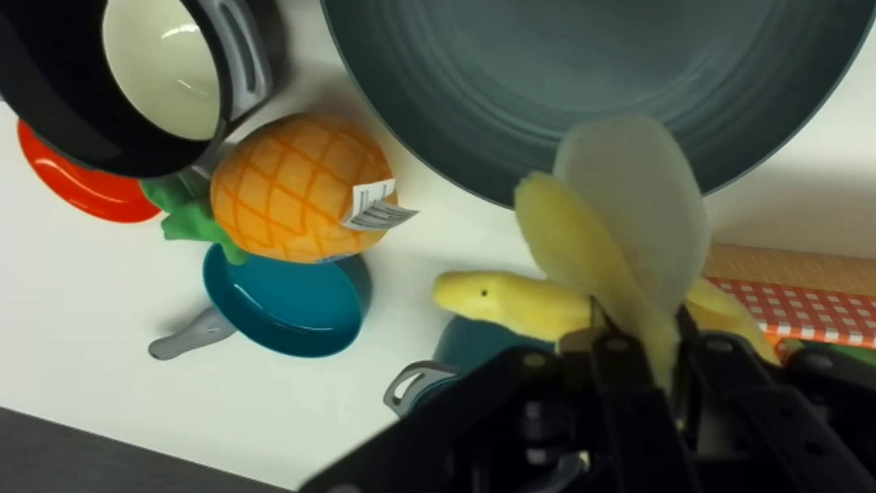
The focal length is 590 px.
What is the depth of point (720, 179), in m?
0.316
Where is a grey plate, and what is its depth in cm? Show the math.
Position in the image: (506, 44)
Opposite edges: (354, 77), (839, 77)
Span in the image = 839 − 354 = 485 px
Actual span ≈ 24.0 cm
Depth = focal length × actual span / span in the image = 590 × 24.0 / 485 = 29.2 cm
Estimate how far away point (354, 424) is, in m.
0.558
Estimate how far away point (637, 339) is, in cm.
13.2
